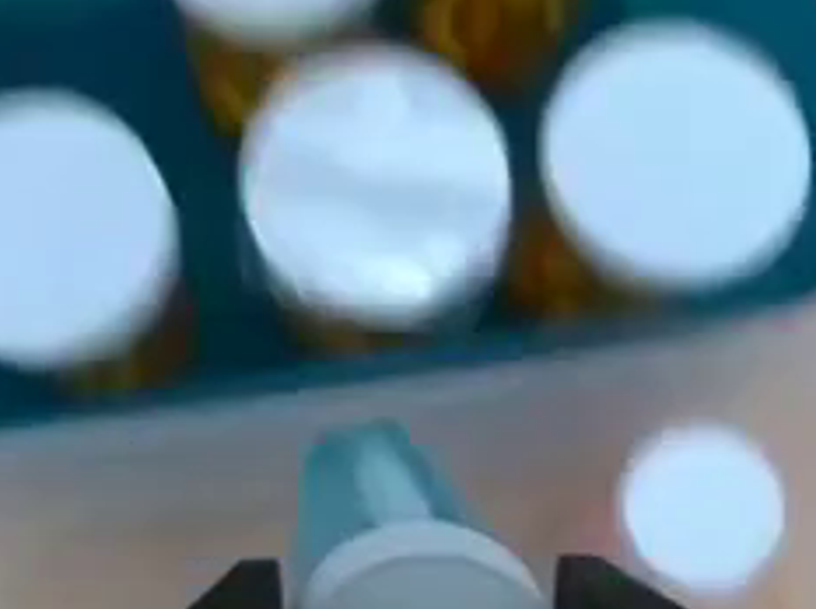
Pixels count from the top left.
- the white cap at pixel (674, 141) - width (centimeters): 5
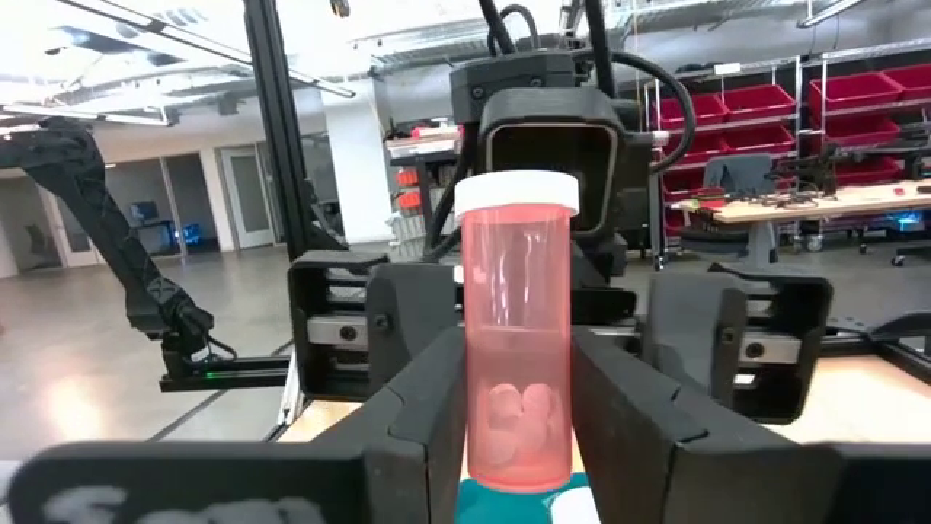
- the pink medicine bottle at pixel (515, 204) - width (centimeters): 2
